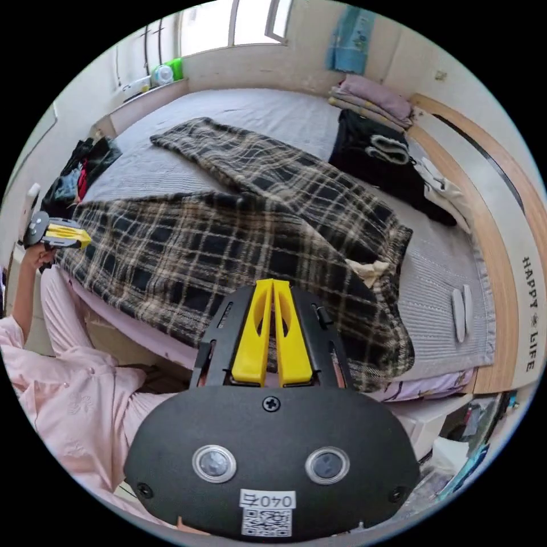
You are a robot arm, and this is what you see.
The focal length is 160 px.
- The surface at 162,164 is it farther from camera than the surface at 213,194?
= yes
- Does the surface at 159,260 sit beyond the 4.5 inches mark from the camera?
= yes
- From where the camera sits, does the surface at 394,272 lie nearer than the surface at 205,152?
= yes
- How far away from the viewer does the surface at 307,375 sit, in inches?
= 2.3
